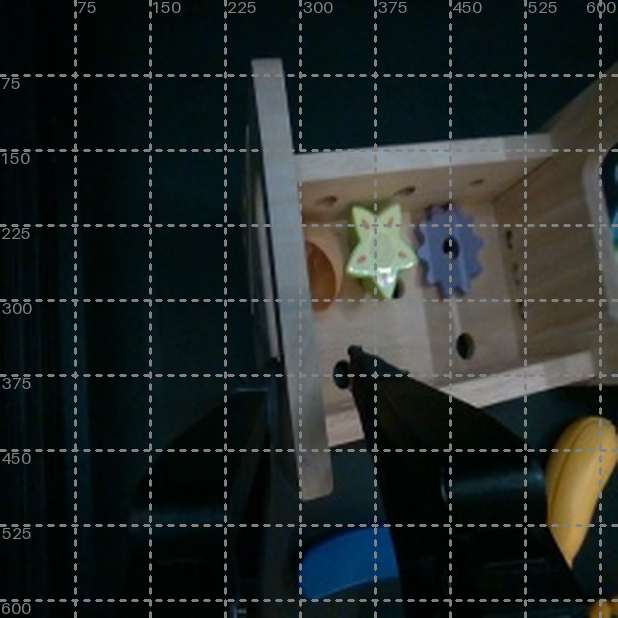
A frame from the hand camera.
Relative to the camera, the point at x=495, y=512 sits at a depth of 0.072m.
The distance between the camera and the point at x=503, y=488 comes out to 0.072m.
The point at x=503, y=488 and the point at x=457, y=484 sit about 0.009m from each other.
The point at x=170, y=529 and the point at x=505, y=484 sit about 0.064m from each other.
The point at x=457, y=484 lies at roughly 0.072m from the camera.
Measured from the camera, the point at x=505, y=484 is 0.072m away.
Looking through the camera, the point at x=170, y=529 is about 0.069m away.
